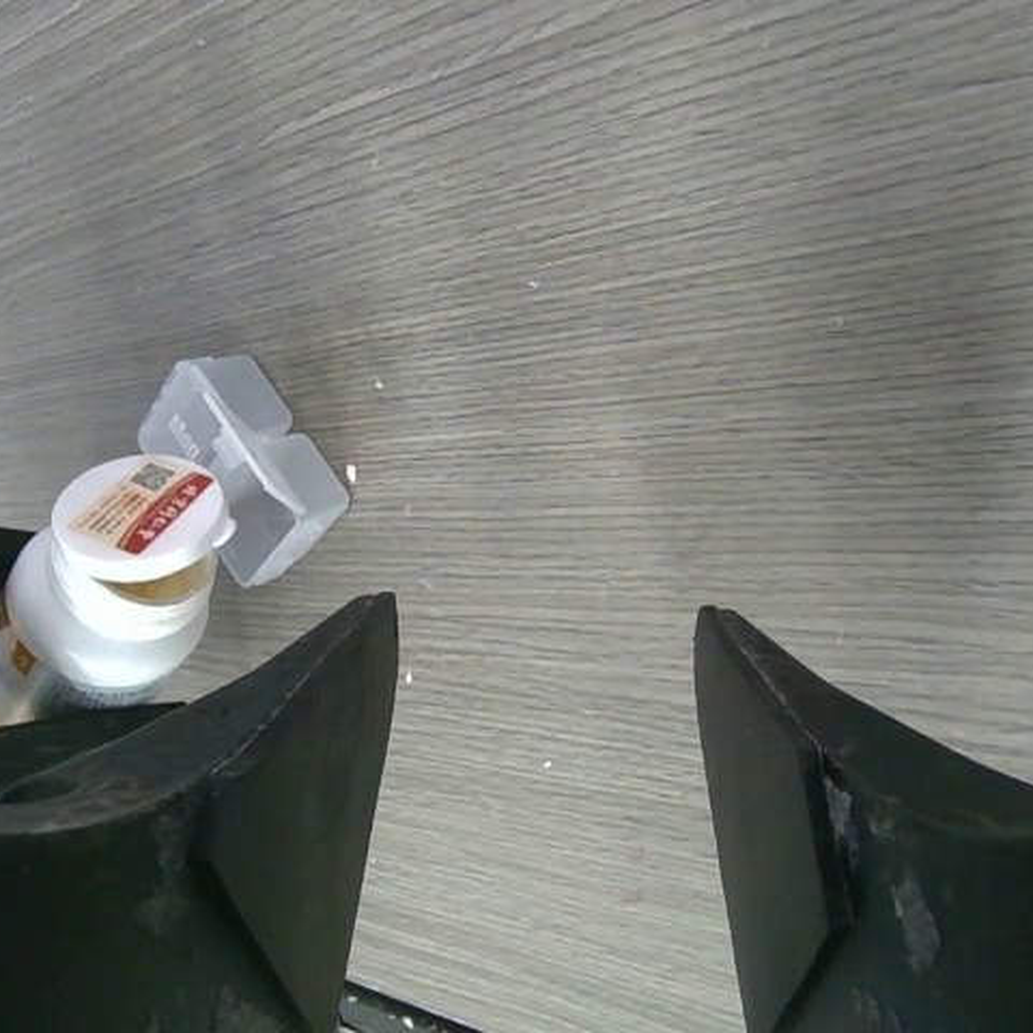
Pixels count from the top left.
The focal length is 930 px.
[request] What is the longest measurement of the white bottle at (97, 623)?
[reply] 0.075 metres.
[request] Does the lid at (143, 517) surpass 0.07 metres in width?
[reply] No.
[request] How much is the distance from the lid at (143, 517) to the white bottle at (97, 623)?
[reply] 0.029 metres.
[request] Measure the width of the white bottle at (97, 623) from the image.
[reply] 0.047 metres.
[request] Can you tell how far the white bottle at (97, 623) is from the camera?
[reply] 0.225 metres.
